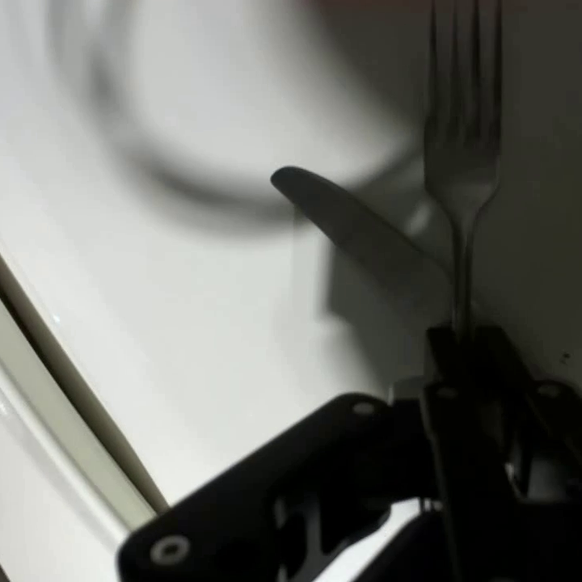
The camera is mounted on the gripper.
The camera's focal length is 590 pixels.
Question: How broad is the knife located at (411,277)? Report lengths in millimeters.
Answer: About 16 mm.

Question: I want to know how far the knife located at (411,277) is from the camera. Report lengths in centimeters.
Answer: The knife located at (411,277) sits about 18.3 cm away.

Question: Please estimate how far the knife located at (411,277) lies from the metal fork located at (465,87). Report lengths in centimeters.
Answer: Just about 5.8 cm.

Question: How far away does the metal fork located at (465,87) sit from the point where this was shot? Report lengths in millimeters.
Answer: Around 171 mm.

